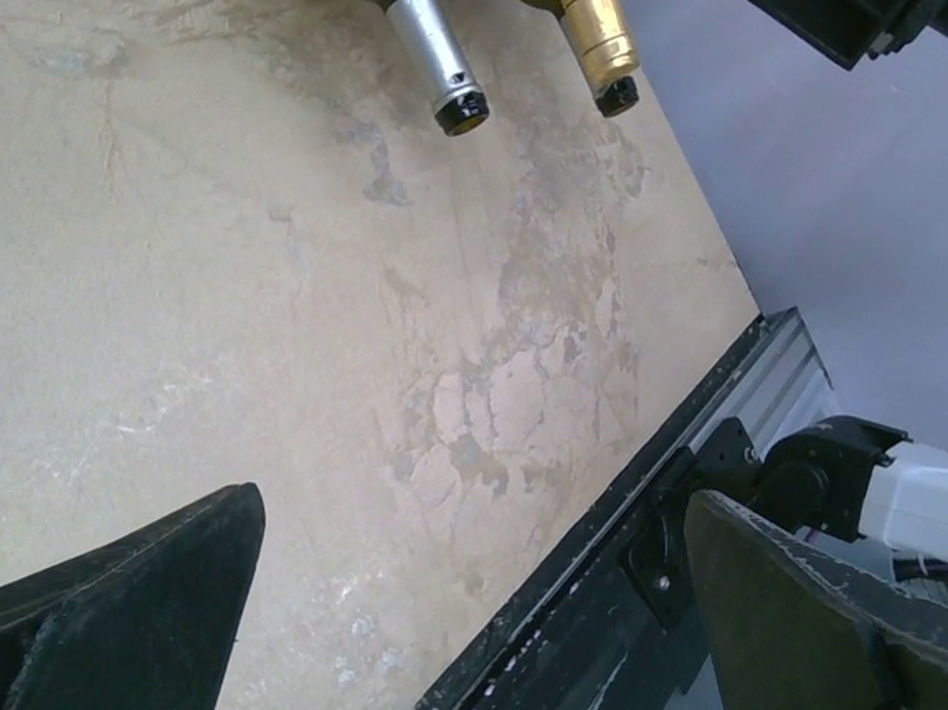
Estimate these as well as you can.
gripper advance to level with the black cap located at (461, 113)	0.270 m
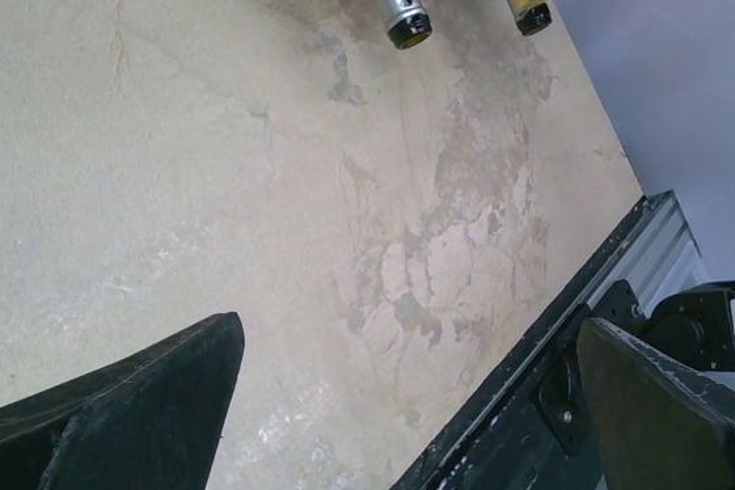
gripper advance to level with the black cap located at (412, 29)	0.253 m
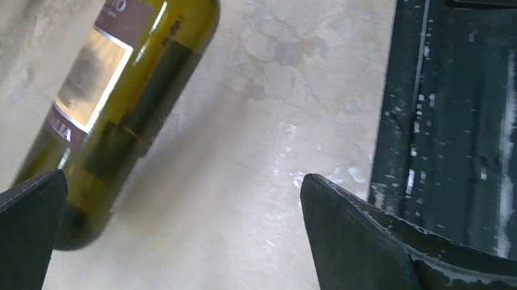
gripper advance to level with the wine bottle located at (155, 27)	0.121 m
